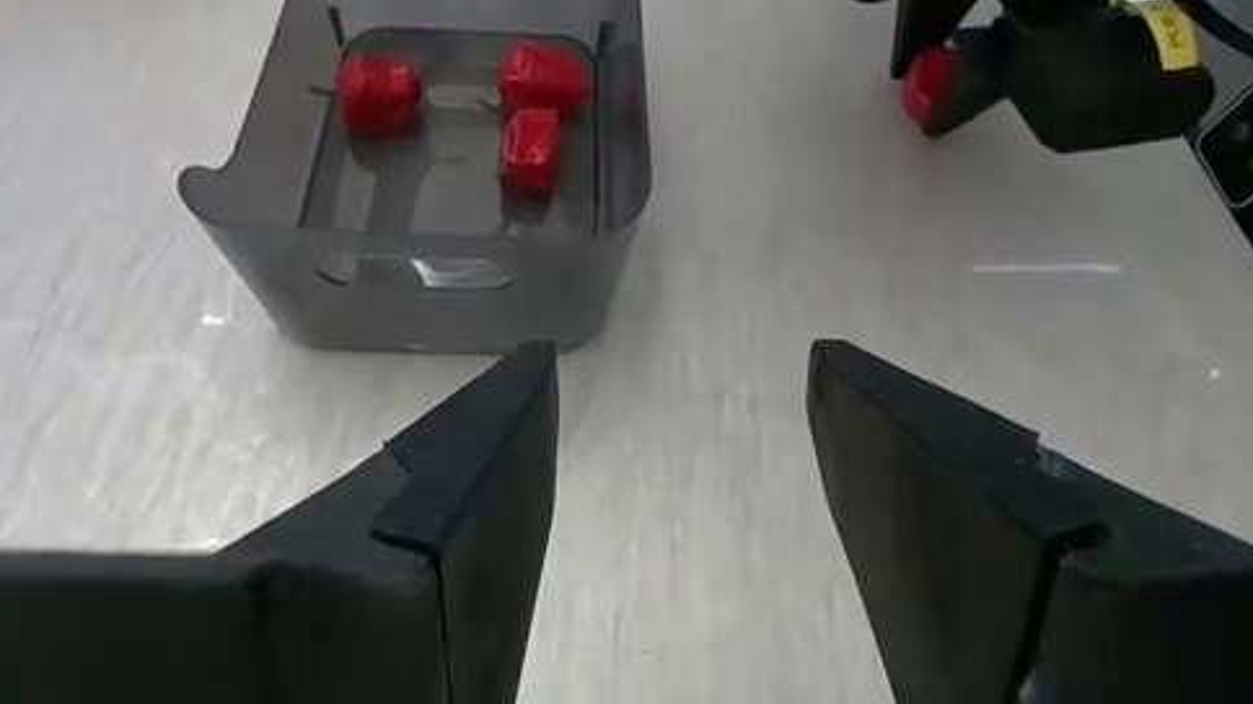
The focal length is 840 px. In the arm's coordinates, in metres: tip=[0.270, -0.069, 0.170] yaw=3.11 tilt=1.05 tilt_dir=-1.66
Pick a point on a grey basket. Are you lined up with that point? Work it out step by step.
Grey basket: at (379, 242)
Where the gripper would land, going straight down: (582, 692)
Gap right in the picture ≈ -0.066 m
Gap up in the picture ≈ 0.099 m
Picture right, in the arm's axes = (cos(yaw), sin(yaw)) = (cos(3.11), sin(3.11)) = (-1.000, 0.032)
Picture up, in the arm's axes = (-sin(yaw), cos(yaw)) = (-0.032, -1.000)
Move = gap right × picture right + gap up × picture up = -0.066 × (-1.000, 0.032) + 0.099 × (-0.032, -1.000) = (0.063, -0.101) m
New position = tip + move = (0.270, -0.069) + (0.063, -0.101) = (0.333, -0.170) m
Length of the move = √(0.063² + (-0.101)²) = 0.119 m
Lined up (within 0.02 m)? 0.119 ≥ 0.02, so no
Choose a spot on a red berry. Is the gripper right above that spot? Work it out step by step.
Red berry: at (379, 86)
Where the gripper would land, going straight down: (582, 692)
Gap right in the picture ≈ -0.092 m
Gap up in the picture ≈ 0.215 m
Picture right, in the arm's axes = (cos(yaw), sin(yaw)) = (cos(3.11), sin(3.11)) = (-1.000, 0.032)
Picture up, in the arm's axes = (-sin(yaw), cos(yaw)) = (-0.032, -1.000)
Move = gap right × picture right + gap up × picture up = -0.092 × (-1.000, 0.032) + 0.215 × (-0.032, -1.000) = (0.085, -0.218) m
New position = tip + move = (0.270, -0.069) + (0.085, -0.218) = (0.355, -0.287) m
Length of the move = √(0.085² + (-0.218)²) = 0.234 m
Lined up (within 0.02 m)? 0.234 ≥ 0.02, so no
